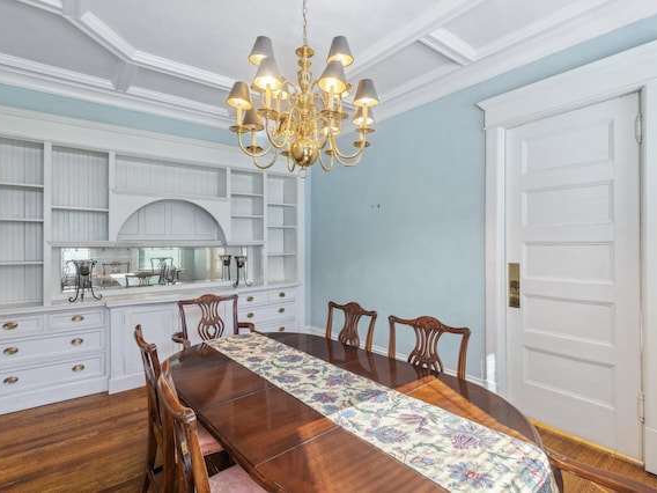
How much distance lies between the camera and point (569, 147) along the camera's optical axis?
2.39 metres

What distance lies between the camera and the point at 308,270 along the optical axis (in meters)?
4.59

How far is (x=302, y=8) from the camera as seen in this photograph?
2202mm

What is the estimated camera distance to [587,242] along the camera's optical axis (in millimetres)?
2314

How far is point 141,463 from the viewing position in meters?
2.11

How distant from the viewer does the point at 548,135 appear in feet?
8.15

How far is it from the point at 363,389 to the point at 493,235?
5.75 feet

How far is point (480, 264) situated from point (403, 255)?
0.76m

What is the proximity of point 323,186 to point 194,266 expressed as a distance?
1785 mm

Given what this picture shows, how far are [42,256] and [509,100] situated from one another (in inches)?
157

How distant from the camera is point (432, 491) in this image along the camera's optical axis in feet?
2.98

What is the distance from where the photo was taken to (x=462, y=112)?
294 centimetres

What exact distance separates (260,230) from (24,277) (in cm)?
223

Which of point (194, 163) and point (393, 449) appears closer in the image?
point (393, 449)

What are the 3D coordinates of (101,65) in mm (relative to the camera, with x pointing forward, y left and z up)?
(2820, 1838, 1463)

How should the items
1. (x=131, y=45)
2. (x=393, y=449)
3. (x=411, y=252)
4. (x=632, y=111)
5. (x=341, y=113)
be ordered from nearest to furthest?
(x=393, y=449) → (x=341, y=113) → (x=632, y=111) → (x=131, y=45) → (x=411, y=252)

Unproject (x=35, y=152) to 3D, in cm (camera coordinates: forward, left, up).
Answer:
(302, 255, 82)

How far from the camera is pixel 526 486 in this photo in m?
0.94

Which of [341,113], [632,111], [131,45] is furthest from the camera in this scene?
[131,45]

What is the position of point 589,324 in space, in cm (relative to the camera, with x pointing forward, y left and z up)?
(232, -168, -50)

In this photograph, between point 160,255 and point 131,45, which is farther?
point 160,255

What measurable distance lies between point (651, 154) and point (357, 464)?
2297mm

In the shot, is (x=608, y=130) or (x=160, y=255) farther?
(x=160, y=255)
